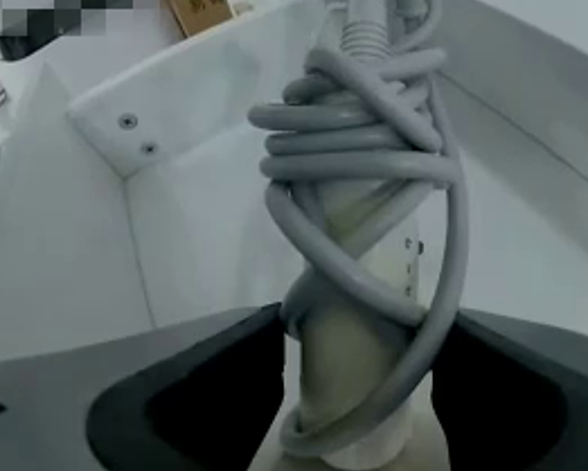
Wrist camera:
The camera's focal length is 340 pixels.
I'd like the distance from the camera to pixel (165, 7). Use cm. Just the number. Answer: 82.3
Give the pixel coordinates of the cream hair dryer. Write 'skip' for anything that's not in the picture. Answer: (361, 354)
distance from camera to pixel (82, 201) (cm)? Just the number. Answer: 20.3
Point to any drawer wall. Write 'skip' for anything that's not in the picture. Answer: (183, 120)
